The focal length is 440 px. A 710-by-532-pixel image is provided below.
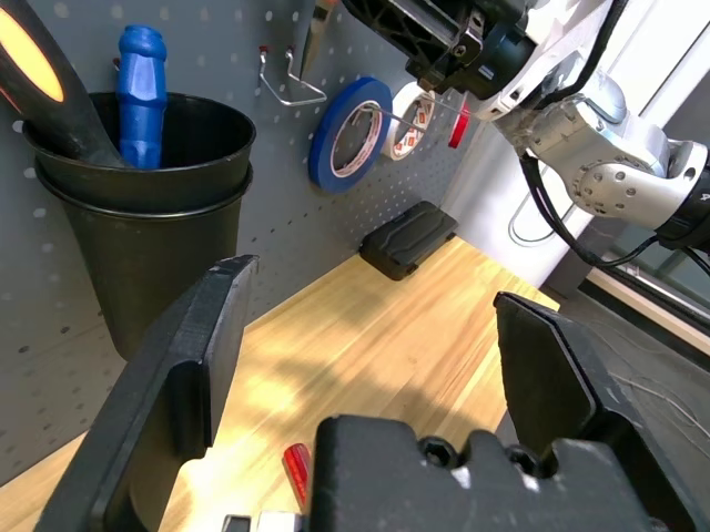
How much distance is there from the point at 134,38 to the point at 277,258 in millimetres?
297

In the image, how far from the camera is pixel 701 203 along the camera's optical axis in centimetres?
29.9

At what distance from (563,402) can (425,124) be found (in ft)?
1.612

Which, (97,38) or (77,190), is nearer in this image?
(77,190)

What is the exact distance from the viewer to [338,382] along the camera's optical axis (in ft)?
1.625

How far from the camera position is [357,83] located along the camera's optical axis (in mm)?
389

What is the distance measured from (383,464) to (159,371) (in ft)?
0.137

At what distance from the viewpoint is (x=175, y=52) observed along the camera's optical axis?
242mm

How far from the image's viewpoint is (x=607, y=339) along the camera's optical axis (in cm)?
165.2

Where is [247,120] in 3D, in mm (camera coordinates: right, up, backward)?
(-46, 68, -199)

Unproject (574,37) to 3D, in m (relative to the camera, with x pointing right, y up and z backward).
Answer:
(0.128, 0.133, -0.247)

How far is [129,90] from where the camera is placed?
185 millimetres

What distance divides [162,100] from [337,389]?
36.8 centimetres

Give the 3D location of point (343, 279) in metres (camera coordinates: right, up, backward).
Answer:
(-0.010, -0.016, -0.627)

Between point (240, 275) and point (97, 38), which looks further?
point (97, 38)

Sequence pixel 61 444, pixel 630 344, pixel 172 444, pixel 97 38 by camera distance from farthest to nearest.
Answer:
pixel 630 344
pixel 61 444
pixel 97 38
pixel 172 444

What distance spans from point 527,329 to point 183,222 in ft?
0.432

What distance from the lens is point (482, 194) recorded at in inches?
42.01

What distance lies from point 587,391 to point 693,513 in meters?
0.024

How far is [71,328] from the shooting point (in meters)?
0.281

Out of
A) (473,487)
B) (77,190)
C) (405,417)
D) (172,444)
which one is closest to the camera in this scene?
(473,487)

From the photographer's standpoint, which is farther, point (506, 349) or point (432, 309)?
point (432, 309)

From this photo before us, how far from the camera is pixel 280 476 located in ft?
1.316
